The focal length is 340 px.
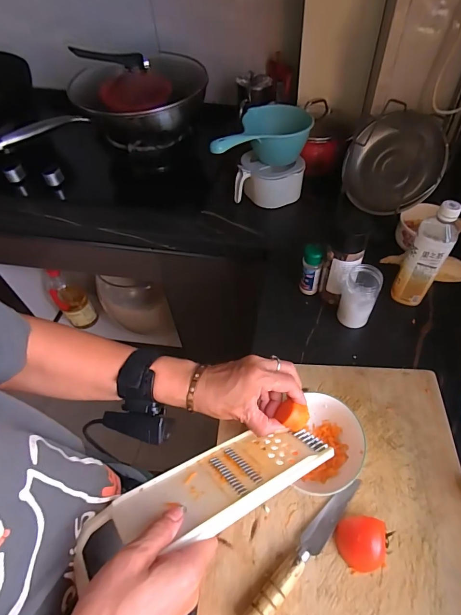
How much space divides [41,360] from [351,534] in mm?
388

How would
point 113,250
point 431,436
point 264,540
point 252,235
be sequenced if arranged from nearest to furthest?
point 264,540
point 431,436
point 252,235
point 113,250

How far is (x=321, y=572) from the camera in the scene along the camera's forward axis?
37.1 centimetres

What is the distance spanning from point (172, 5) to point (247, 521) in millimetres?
1336

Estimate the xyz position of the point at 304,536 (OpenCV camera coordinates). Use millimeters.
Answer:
(91, 276, 389)

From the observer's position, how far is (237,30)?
3.716 feet

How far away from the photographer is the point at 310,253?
60.4cm

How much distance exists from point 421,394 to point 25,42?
1518 millimetres

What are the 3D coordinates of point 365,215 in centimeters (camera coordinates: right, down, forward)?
(31.2, -20.6, 76.8)

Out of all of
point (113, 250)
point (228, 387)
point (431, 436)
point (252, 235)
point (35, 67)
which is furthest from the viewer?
point (35, 67)

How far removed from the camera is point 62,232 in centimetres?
88.6

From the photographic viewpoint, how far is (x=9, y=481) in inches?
8.88

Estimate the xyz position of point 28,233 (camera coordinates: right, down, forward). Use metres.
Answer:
(-0.473, -0.172, 0.912)

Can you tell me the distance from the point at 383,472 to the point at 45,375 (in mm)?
426

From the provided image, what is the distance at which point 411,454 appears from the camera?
1.450 ft

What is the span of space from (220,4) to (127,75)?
17.17 inches

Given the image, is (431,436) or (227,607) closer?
(227,607)

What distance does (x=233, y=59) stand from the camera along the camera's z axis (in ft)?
3.956

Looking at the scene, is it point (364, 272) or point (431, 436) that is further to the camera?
point (364, 272)

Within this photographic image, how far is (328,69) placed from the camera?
48.98 inches

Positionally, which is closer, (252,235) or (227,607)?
(227,607)

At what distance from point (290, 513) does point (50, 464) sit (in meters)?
0.293

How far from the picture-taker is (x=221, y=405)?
0.354 metres
